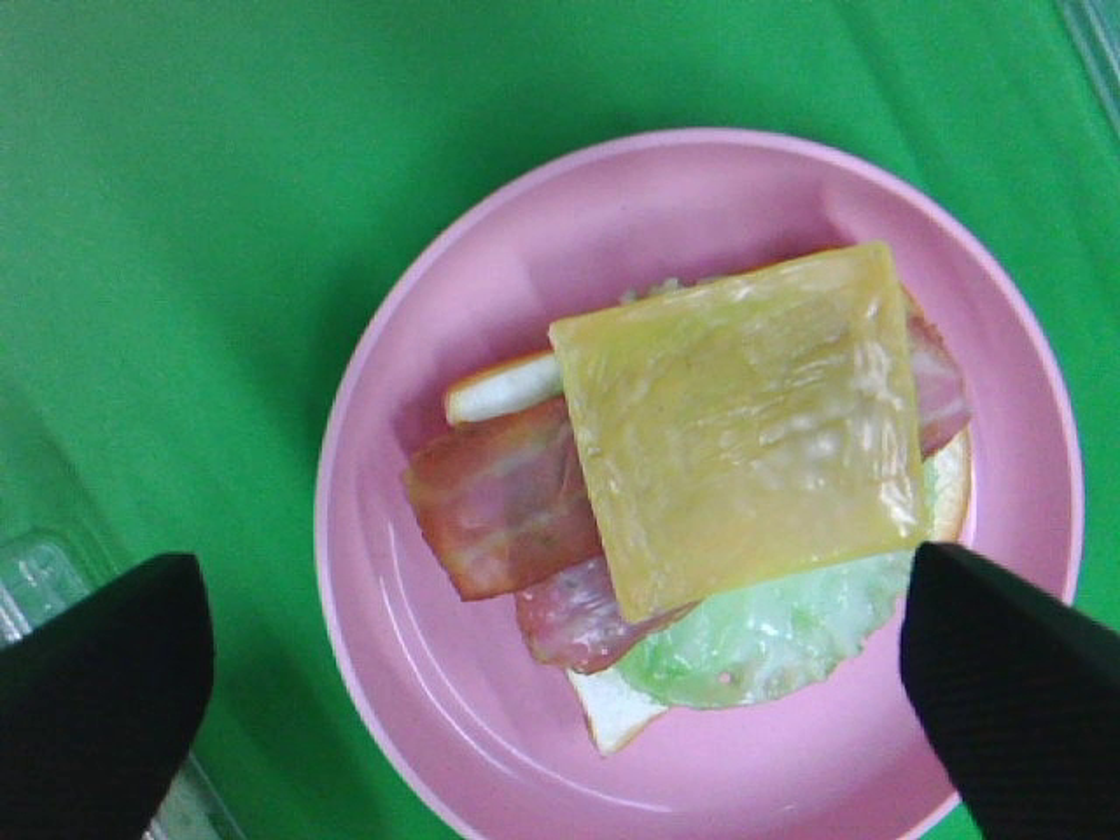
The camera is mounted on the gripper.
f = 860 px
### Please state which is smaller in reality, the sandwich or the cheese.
The cheese

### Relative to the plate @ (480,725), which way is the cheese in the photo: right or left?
Right

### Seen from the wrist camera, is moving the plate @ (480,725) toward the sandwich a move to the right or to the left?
Right

